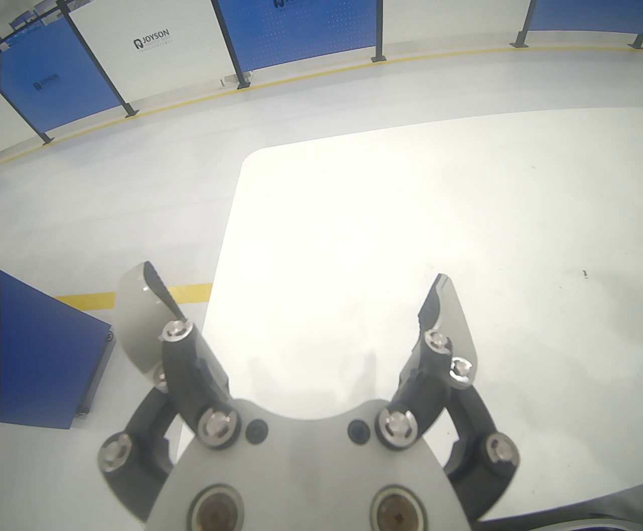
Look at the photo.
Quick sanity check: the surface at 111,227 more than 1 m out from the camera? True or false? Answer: True.
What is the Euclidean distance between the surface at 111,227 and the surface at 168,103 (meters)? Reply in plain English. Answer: The surface at 111,227 and the surface at 168,103 are 2.08 m apart.
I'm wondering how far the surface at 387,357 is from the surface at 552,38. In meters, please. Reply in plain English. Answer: Going straight from the surface at 552,38 to the surface at 387,357 covers 3.91 m.
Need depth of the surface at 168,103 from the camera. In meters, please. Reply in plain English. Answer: The depth of the surface at 168,103 is 2.83 m.
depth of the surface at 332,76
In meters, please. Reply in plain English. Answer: The distance from the camera to the surface at 332,76 is 2.39 m.
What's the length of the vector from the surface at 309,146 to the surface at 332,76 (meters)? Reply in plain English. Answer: From the surface at 309,146 to the surface at 332,76 it is 2.53 m.
